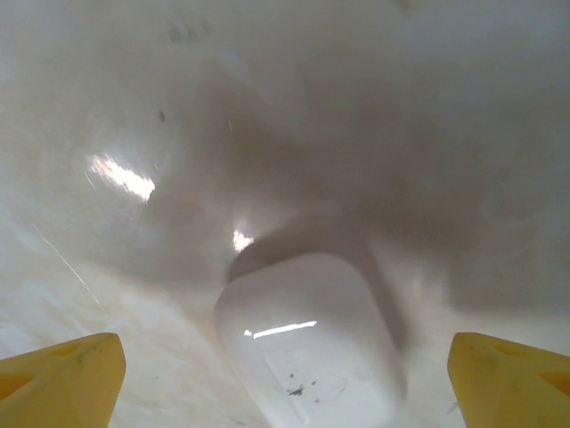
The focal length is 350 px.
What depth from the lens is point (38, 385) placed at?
0.065m

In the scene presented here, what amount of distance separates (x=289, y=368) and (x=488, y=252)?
0.203 ft

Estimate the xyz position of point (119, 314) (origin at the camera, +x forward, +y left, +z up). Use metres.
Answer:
(0.116, 0.055, -0.032)

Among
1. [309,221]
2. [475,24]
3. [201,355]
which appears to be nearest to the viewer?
[475,24]

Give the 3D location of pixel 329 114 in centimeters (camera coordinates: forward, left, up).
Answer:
(8.5, -1.1, 2.5)

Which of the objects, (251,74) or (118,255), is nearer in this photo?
(251,74)

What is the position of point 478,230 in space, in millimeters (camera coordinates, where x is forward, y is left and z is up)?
(93, -52, -3)

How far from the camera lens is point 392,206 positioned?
3.64 inches

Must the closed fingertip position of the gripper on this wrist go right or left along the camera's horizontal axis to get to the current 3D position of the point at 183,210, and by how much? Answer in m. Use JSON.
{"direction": "left", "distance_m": 0.029}

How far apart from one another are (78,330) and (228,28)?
10.9cm

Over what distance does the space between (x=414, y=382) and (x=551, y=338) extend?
0.043 meters

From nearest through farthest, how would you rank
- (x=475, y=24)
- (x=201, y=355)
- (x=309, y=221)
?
(x=475, y=24) → (x=309, y=221) → (x=201, y=355)

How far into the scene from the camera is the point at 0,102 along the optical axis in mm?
91

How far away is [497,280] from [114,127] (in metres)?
0.113

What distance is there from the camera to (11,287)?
115 millimetres

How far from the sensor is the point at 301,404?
93mm

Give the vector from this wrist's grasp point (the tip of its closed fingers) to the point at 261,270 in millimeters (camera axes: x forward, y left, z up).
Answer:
(7, 7, 20)

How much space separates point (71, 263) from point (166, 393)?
0.059m

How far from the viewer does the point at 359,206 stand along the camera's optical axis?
9.3cm

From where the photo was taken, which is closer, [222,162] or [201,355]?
[222,162]

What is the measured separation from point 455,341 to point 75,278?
0.115 m

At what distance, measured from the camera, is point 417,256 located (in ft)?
0.320

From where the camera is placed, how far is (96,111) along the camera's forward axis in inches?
3.53

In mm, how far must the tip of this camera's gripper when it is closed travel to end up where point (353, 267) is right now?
29

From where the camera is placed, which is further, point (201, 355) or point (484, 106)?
point (201, 355)

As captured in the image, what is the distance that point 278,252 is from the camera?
0.332 feet

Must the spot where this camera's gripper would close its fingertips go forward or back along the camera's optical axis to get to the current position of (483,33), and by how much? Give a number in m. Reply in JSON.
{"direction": "back", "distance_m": 0.018}
